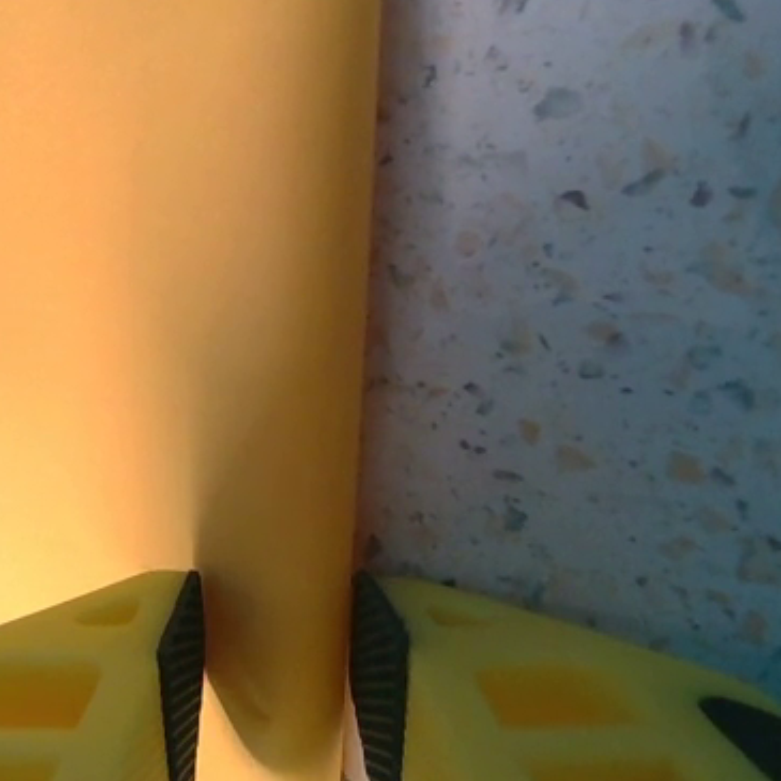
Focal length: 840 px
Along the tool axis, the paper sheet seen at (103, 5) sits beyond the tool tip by 3.0 centimetres.
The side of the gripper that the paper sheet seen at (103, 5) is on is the left.
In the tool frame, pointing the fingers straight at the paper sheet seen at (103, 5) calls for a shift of 2.0 centimetres left and 6.1 centimetres up.
